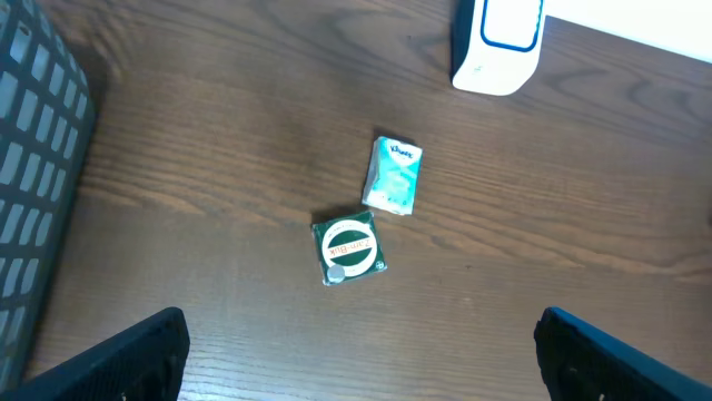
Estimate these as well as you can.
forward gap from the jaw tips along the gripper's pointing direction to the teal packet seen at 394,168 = 29 centimetres
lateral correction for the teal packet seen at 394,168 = Right
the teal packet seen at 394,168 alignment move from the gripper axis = 4 centimetres to the right, then 6 centimetres down
